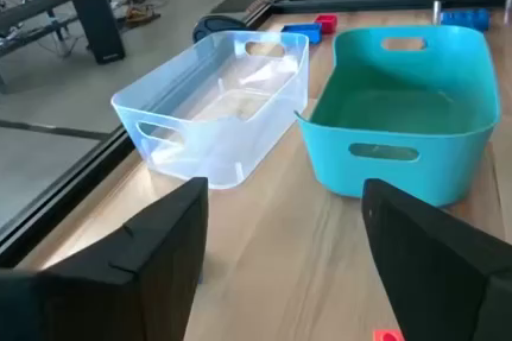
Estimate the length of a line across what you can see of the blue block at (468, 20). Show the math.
Real span ~ 6.7 cm
Endpoints: (441, 20), (488, 20)
Apparent span = 488 - 441 = 47 px
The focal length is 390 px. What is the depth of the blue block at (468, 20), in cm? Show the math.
Depth = focal length * real span / apparent span = 390 * 6.7 / 47 = 55.6 cm
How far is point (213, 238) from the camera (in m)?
0.306
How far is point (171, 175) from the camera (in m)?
0.382
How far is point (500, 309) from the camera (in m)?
0.056
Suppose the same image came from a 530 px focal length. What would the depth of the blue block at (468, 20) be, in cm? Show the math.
Depth = focal length * real span / apparent span = 530 * 6.7 / 47 = 75.6 cm
